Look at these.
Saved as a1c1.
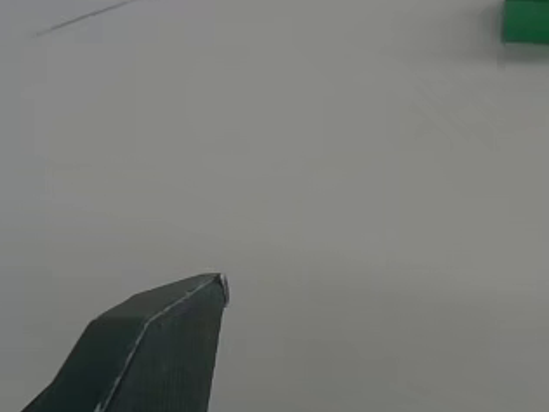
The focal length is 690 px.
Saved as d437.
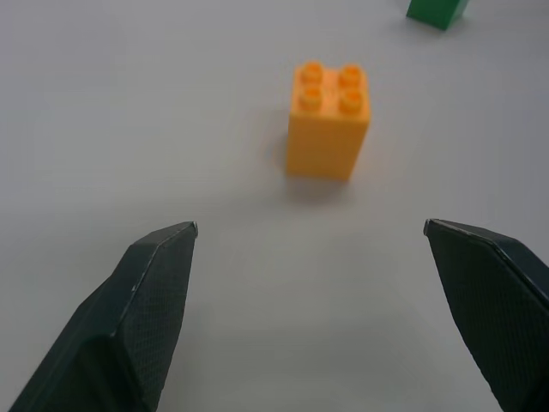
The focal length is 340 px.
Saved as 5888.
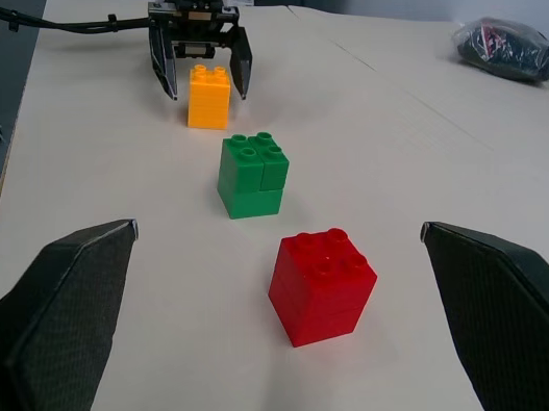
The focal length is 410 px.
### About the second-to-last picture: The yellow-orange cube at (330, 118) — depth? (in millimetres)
134 millimetres

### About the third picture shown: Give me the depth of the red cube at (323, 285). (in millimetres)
161 millimetres

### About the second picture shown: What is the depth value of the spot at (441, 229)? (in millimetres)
92 millimetres

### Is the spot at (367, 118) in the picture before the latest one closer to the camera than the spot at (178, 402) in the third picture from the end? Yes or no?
No

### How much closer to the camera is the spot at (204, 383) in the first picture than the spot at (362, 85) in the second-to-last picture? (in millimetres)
49 millimetres

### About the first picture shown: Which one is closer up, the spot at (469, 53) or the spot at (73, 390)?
The spot at (73, 390)

